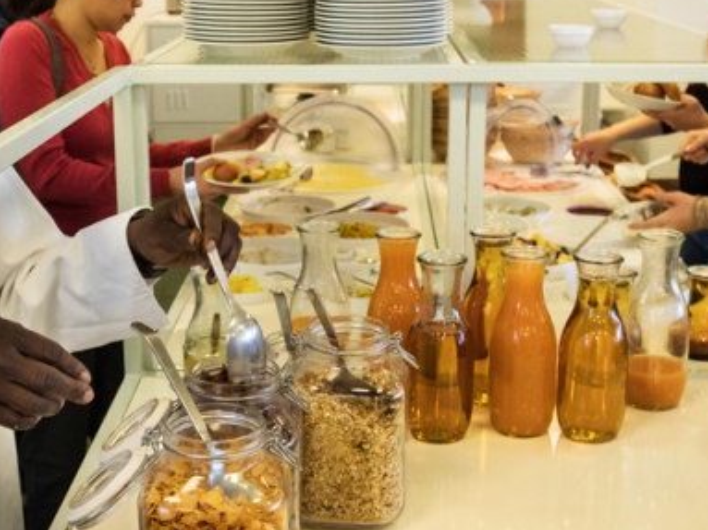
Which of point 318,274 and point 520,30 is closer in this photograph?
point 318,274

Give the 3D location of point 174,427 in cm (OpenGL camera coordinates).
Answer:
(-17, -15, -109)

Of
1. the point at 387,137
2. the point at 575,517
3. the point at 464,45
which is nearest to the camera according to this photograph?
the point at 575,517

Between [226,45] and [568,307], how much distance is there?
73 centimetres

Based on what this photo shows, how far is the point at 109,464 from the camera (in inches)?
42.3

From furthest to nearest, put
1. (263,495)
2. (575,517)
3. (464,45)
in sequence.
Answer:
(464,45) → (575,517) → (263,495)

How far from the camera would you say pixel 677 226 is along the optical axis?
2377mm

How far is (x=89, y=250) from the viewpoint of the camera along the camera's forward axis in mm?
1421

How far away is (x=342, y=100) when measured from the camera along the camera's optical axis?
3410mm

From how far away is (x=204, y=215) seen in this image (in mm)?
1357

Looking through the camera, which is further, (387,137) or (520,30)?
(387,137)

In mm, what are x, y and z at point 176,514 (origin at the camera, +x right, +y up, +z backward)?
(-163, -227, -1071)

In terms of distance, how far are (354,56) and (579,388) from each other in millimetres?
596

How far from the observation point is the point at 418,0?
1.73m

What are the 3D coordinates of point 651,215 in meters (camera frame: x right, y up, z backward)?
(0.67, 0.12, -2.67)

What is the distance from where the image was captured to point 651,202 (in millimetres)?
2848

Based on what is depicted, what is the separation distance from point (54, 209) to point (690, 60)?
4.57 ft

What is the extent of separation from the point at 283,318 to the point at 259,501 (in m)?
0.30

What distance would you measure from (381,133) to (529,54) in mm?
1761

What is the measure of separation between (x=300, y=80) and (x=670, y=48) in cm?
57

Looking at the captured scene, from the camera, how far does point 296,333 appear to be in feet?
4.69

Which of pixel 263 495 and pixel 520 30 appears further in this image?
pixel 520 30

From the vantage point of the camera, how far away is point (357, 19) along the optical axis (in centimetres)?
173
